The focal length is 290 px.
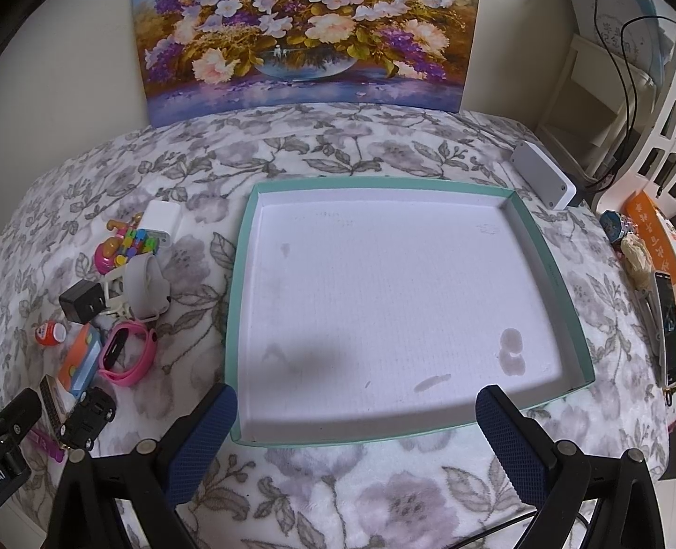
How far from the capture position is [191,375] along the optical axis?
0.639ft

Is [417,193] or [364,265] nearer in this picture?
[364,265]

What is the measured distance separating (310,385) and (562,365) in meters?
0.23

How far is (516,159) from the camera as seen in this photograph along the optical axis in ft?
1.17

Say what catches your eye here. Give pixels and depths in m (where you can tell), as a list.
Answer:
- teal-rimmed white tray (557,275): 0.222 m
- flower painting (302,37)
- grey box (543,182): 0.315 m
- phone (667,331)

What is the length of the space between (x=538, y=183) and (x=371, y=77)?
31.6 cm

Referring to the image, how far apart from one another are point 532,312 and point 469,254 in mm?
84

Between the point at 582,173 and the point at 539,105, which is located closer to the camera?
the point at 582,173

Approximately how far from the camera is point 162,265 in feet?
0.83

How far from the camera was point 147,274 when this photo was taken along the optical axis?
0.20m

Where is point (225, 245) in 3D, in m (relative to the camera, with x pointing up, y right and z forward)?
(0.030, -0.109, 0.264)

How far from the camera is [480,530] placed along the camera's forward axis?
0.415 ft

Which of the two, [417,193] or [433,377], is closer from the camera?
[433,377]

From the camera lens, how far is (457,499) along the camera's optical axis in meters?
0.14

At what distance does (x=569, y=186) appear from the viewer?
27.7 centimetres

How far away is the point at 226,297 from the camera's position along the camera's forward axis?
234 mm

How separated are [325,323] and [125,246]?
0.21 metres

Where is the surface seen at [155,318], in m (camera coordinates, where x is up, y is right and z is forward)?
(-0.034, -0.158, 0.211)
